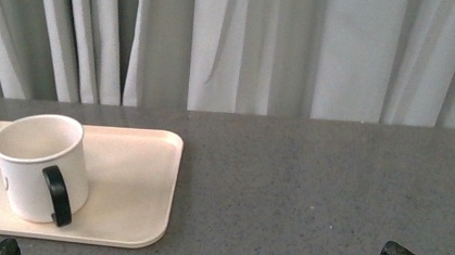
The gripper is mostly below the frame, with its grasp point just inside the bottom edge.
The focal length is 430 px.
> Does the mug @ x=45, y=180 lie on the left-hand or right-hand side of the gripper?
left
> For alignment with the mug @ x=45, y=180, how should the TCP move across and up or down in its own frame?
Left by 12.7 centimeters, down by 16.6 centimeters.
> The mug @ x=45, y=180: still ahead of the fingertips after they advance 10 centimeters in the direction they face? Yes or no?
Yes.
